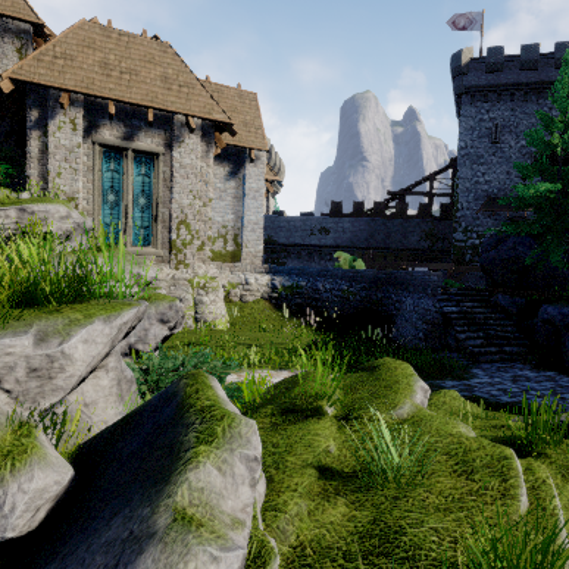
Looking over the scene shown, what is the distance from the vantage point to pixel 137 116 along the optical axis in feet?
59.0

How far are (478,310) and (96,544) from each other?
47.1 feet

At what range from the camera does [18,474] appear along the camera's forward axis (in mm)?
3417

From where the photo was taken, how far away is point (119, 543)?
2581mm

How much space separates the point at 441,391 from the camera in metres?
8.20

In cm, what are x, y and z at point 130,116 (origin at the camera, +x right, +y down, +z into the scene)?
(-526, -586, 1789)

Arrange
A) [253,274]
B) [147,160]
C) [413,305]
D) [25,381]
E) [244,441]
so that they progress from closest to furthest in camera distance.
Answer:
1. [244,441]
2. [25,381]
3. [413,305]
4. [147,160]
5. [253,274]

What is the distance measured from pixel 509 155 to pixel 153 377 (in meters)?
37.1

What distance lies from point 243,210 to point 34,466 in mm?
19472

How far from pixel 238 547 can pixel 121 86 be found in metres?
18.1

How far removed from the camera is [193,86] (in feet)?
62.4

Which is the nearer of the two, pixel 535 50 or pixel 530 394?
pixel 530 394

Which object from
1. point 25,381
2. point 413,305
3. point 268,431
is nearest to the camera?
point 25,381

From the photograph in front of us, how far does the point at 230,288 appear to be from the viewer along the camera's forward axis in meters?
20.2

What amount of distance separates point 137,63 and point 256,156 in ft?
19.9

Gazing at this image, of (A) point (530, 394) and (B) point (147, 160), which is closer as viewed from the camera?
(A) point (530, 394)

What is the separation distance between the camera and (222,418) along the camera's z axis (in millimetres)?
3127

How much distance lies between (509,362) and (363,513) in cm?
1107

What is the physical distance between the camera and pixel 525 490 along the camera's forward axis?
11.7ft

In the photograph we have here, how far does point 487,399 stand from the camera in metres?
8.93

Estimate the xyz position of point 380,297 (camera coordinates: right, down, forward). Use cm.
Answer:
(384, 55, 1814)

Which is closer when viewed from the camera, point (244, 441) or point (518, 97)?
point (244, 441)

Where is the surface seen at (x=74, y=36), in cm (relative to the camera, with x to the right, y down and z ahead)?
(-713, -862, 1813)
